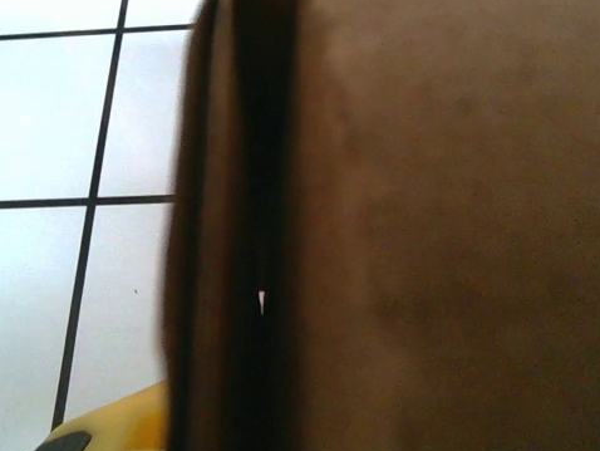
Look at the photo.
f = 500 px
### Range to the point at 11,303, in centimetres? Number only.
18.6

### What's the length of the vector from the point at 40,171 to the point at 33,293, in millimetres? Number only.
57

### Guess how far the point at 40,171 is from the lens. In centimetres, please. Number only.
21.1

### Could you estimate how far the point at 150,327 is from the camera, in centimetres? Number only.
18.4

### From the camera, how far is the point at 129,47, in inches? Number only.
9.5

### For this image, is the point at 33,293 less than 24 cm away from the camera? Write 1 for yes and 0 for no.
1

